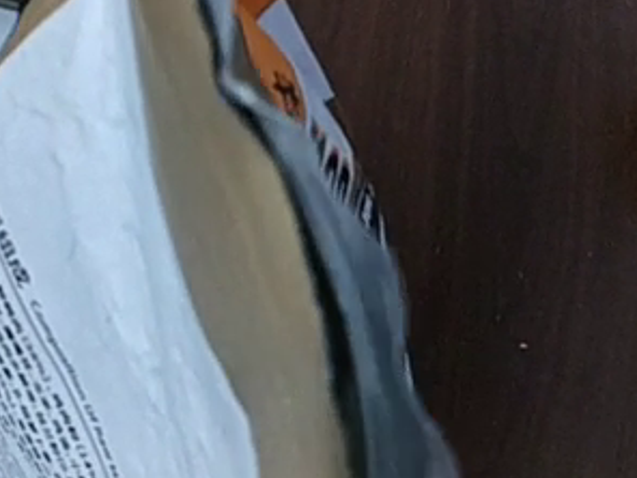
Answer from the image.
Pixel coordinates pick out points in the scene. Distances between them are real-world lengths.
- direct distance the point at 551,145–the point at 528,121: 0.8 in
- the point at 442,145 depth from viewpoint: 15.8 in
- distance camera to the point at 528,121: 16.5 in
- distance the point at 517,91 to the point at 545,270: 4.3 in
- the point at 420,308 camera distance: 14.7 in
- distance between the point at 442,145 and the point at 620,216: 4.8 in
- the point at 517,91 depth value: 16.7 in
